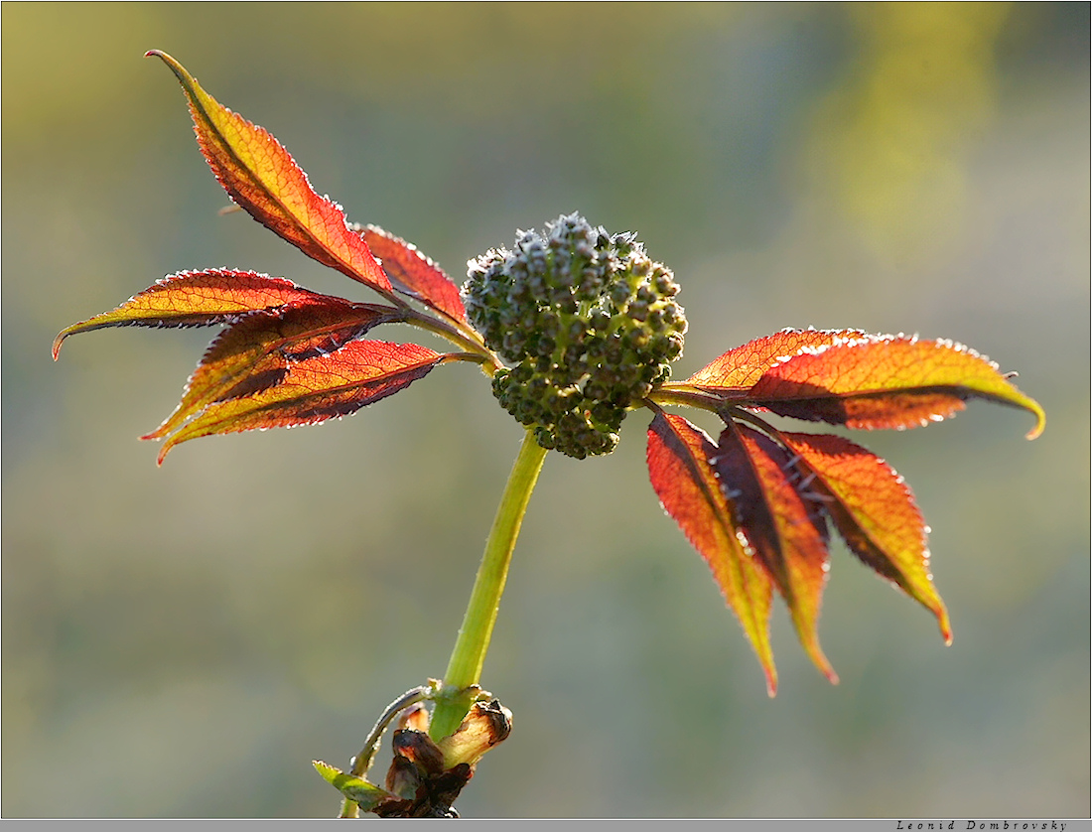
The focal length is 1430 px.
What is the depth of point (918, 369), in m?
0.123
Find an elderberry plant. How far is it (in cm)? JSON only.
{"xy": [566, 402], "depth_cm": 13.1}
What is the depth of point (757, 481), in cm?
12.3
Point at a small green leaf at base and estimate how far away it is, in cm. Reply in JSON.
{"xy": [352, 786], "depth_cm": 12.9}
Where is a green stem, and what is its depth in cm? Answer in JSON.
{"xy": [487, 594], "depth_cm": 13.3}
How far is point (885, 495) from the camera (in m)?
0.122
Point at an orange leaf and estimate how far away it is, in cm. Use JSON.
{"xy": [885, 383], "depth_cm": 12.5}
